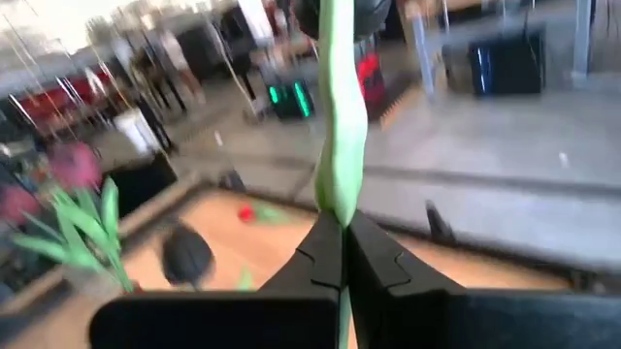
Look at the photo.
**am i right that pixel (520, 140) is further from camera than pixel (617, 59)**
no

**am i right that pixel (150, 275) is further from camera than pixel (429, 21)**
no

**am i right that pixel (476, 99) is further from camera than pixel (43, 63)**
no

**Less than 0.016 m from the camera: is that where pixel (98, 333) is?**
no

